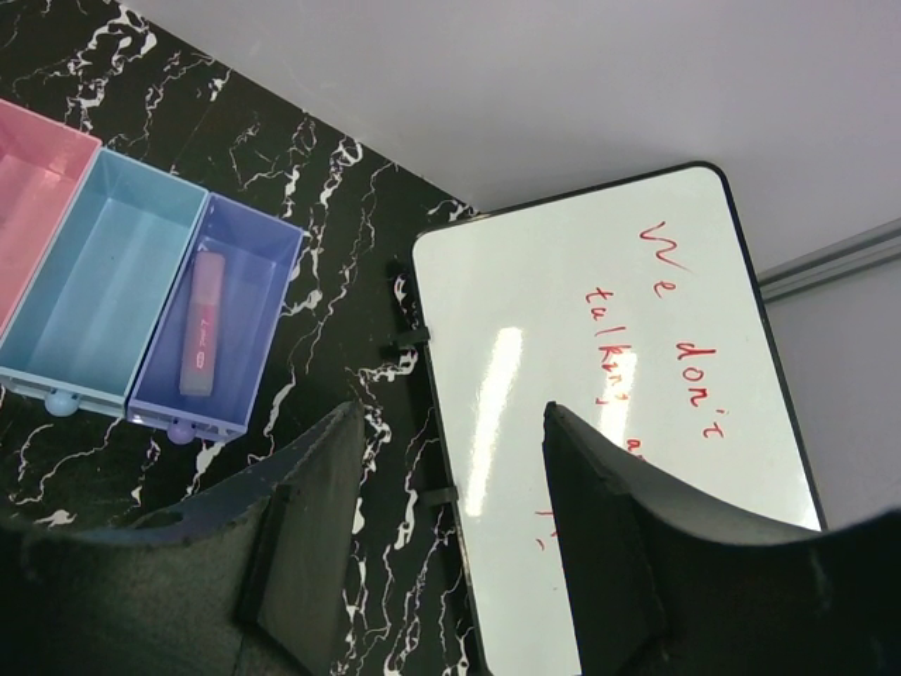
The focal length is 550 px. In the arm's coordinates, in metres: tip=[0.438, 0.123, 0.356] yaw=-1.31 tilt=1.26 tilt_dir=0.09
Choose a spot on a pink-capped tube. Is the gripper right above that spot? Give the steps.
Pink-capped tube: at (199, 358)
Spot straight below the gripper: (248, 500)
Error right in the picture ≈ -0.051 m
Error up in the picture ≈ 0.103 m
Picture right, in the arm's axes = (cos(yaw), sin(yaw)) = (cos(-1.31), sin(-1.31)) = (0.258, -0.966)
Picture up, in the arm's axes = (-sin(yaw), cos(yaw)) = (0.966, 0.258)
Move = error right × picture right + error up × picture up = -0.051 × (0.258, -0.966) + 0.103 × (0.966, 0.258) = (0.086, 0.076) m
Goal = tip + move = (0.438, 0.123) + (0.086, 0.076) = (0.524, 0.199) m
Length of the move = √(0.086² + 0.076²) = 0.115 m
Lined up (within 0.02 m)? 0.115 ≥ 0.02, so no
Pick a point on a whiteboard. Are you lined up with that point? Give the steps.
Whiteboard: at (593, 302)
Spot straight below the gripper: (248, 500)
Error right in the picture ≈ 0.256 m
Error up in the picture ≈ 0.173 m
Picture right, in the arm's axes = (cos(yaw), sin(yaw)) = (cos(-1.31), sin(-1.31)) = (0.258, -0.966)
Picture up, in the arm's axes = (-sin(yaw), cos(yaw)) = (0.966, 0.258)
Move = error right × picture right + error up × picture up = 0.256 × (0.258, -0.966) + 0.173 × (0.966, 0.258) = (0.233, -0.203) m
Goal = tip + move = (0.438, 0.123) + (0.233, -0.203) = (0.671, -0.080) m
Length of the move = √(0.233² + (-0.203)²) = 0.309 m
Lined up (within 0.02 m)? 0.309 ≥ 0.02, so no
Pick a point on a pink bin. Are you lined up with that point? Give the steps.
Pink bin: at (45, 155)
Spot straight below the gripper: (248, 500)
Error right in the picture ≈ -0.178 m
Error up in the picture ≈ 0.236 m
Picture right, in the arm's axes = (cos(yaw), sin(yaw)) = (cos(-1.31), sin(-1.31)) = (0.258, -0.966)
Picture up, in the arm's axes = (-sin(yaw), cos(yaw)) = (0.966, 0.258)
Move = error right × picture right + error up × picture up = -0.178 × (0.258, -0.966) + 0.236 × (0.966, 0.258) = (0.182, 0.233) m
Goal = tip + move = (0.438, 0.123) + (0.182, 0.233) = (0.620, 0.356) m
Length of the move = √(0.182² + 0.233²) = 0.296 m
Lined up (within 0.02 m)? 0.296 ≥ 0.02, so no
